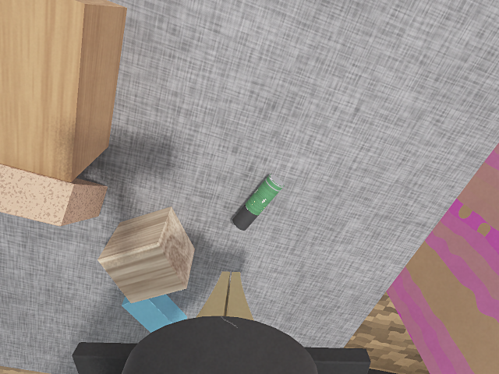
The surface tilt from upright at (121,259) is 90°.
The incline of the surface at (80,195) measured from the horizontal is 90°.
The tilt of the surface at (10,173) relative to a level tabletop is 31°.
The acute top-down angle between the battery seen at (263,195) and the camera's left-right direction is 54°.
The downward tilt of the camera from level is 61°.
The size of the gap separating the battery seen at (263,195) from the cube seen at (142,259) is 44 millimetres.
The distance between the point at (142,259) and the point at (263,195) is 98 millimetres.
